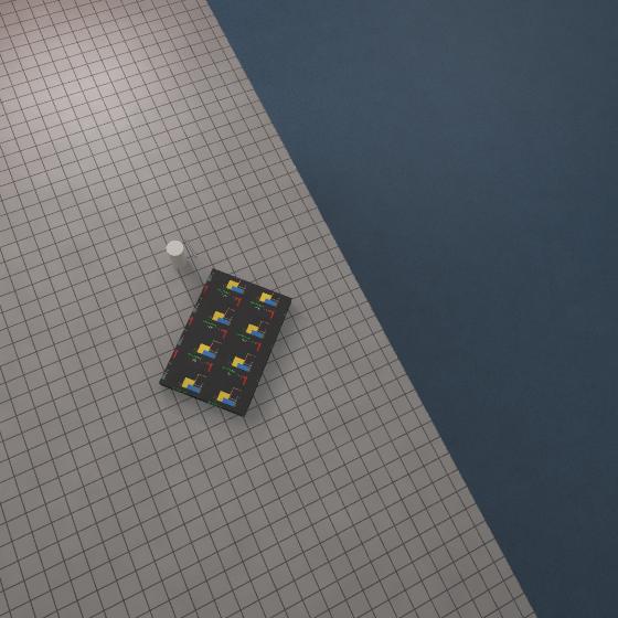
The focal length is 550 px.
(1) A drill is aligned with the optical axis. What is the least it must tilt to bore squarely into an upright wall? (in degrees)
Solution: 70
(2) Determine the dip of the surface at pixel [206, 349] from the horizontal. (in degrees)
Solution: 0
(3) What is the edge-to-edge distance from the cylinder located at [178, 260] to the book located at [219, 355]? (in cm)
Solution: 4.5
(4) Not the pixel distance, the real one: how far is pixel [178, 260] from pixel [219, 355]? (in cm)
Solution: 16.3
